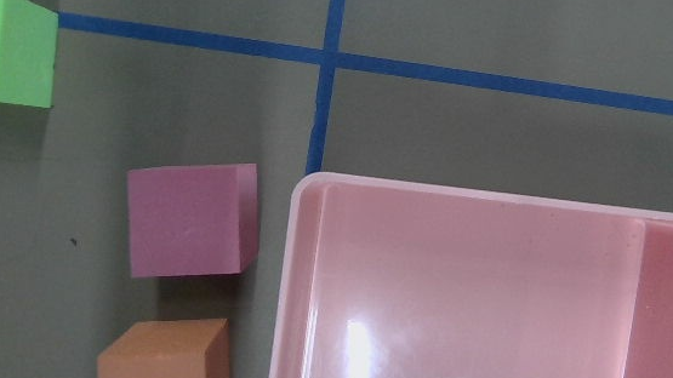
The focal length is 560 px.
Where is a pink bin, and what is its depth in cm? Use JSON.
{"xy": [461, 325], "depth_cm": 38.7}
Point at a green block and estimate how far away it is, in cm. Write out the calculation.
Pixel: (27, 27)
Edge pixels: (27, 1), (27, 104)
Apparent span = 104 - 1 = 103 px
True span: about 6.0 cm
Distance from the camera = focal length * true span / apparent span = 560 * 6.0 / 103 = 32.6 cm
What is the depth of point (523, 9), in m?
0.379
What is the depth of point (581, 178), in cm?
38.9
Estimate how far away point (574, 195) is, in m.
0.389
